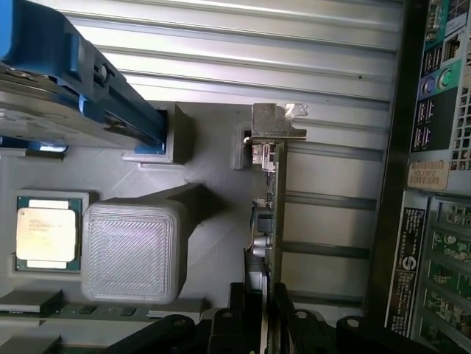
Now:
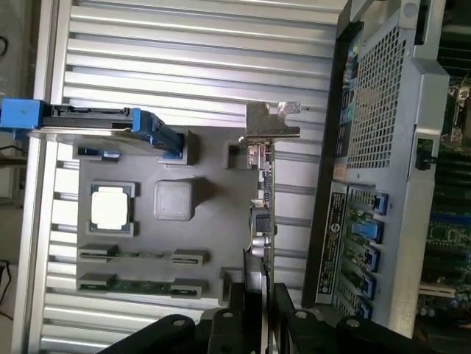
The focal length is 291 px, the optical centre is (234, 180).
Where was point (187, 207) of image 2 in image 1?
[171, 273]
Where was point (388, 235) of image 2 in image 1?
out of view
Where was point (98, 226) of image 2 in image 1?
[29, 264]
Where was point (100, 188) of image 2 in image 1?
[32, 201]
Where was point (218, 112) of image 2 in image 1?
[223, 81]
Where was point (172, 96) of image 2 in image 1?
[151, 55]
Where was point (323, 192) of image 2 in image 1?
[389, 206]
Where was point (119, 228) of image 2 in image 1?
[63, 266]
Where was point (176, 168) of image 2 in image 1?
[156, 169]
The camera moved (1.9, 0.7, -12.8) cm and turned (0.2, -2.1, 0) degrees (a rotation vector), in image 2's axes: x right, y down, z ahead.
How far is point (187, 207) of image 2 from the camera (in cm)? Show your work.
Same point in image 1: (171, 273)
Lens distortion: small
Corrected for the turn = (171, 273) rotated by (-0.2, 2.1, 0) degrees = (182, 273)
Parallax in y = 273 - 207 = 66 px
Pixels from centre = 273 - 180 = 93 px
Depth = (focal length * move down - pixels from centre * move ahead) / parallax = (291 * 0.7 - 93 * (-12.8)) / 66 = (203.7 - (-1190.4)) / 66 = 1394.1 / 66 = 21.1 cm
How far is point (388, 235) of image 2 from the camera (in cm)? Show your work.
Same point in image 1: out of view, so can't triangulate
Estimated depth: about 19.4 cm
